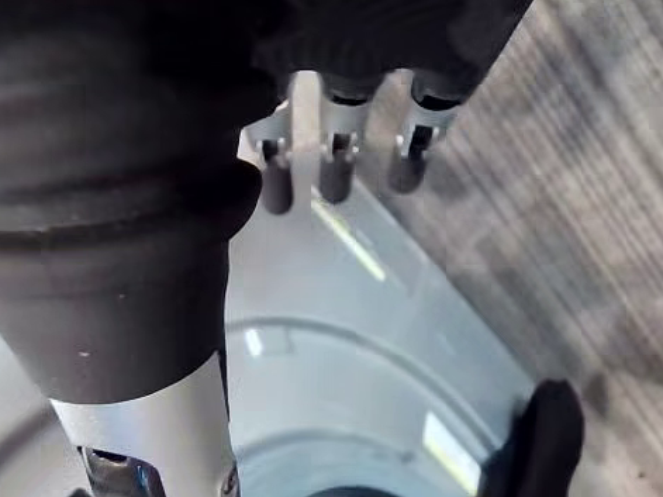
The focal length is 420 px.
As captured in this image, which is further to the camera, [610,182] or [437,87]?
[610,182]

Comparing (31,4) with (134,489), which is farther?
(134,489)

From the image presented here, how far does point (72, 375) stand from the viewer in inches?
2.43

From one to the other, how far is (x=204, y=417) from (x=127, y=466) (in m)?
0.014

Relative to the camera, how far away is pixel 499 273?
548 millimetres

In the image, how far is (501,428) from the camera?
15.12 inches

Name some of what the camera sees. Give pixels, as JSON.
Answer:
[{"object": "washing machine", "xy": [384, 318]}]

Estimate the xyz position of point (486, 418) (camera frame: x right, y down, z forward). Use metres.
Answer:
(0.143, 0.157, 0.386)

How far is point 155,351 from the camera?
0.212 feet

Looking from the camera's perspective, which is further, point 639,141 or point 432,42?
point 639,141

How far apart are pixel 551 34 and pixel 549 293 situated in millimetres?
299

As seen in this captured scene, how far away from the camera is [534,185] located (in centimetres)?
48.8

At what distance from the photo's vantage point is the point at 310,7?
0.073 metres

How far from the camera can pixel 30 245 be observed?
51 mm

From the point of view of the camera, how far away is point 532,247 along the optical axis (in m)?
0.518

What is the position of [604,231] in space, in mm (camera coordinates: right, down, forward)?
(315, -20, 483)
